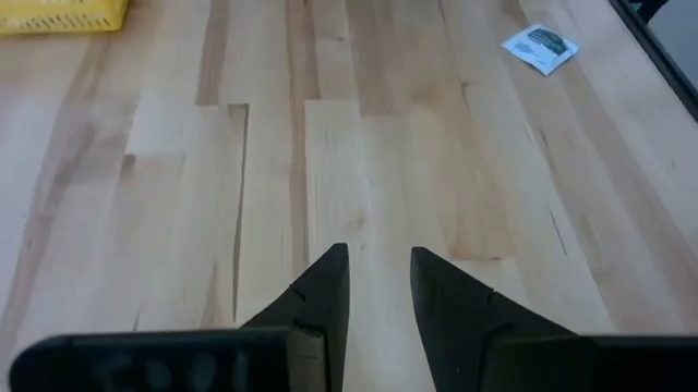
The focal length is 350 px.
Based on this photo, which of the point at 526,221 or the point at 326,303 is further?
the point at 526,221

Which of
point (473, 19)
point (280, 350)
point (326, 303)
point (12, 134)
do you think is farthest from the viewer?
point (473, 19)

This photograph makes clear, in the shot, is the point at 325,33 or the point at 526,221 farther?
the point at 325,33

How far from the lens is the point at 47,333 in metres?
0.20

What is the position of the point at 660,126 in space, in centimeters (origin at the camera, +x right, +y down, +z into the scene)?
(24.8, -5.8, 28.1)

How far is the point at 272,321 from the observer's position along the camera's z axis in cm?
6.2

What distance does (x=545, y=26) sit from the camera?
1.110 ft

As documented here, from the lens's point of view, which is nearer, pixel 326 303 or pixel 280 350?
pixel 280 350

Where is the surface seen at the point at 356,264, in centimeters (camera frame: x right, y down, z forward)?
(0.2, 4.0, 22.0)

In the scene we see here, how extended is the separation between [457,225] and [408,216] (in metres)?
0.03

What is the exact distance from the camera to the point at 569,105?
29.0cm

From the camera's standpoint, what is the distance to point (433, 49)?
1.043ft

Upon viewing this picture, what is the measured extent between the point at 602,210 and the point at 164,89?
0.34 meters

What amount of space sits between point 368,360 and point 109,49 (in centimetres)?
33.1

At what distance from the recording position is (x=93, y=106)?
27.5 centimetres

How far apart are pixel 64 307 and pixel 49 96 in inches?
7.08

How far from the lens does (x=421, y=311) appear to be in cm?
9.4

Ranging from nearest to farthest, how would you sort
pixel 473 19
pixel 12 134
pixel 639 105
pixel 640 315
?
pixel 640 315
pixel 12 134
pixel 639 105
pixel 473 19

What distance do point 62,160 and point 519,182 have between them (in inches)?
12.88

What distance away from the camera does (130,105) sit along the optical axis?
27.7cm

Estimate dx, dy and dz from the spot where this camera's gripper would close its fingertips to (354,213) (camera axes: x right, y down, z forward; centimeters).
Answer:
(-0.8, -0.9, 12.7)

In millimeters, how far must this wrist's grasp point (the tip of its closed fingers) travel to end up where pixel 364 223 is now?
124

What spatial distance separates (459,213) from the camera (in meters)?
0.24

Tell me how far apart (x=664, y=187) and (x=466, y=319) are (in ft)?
0.92

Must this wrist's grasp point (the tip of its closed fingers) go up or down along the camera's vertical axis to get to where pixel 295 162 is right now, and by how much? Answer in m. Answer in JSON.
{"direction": "up", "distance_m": 0.045}

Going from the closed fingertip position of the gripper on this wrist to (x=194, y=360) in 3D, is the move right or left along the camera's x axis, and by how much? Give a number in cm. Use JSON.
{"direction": "left", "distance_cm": 2.6}

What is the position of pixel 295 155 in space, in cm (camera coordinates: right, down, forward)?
(-4.2, -3.2, 25.8)
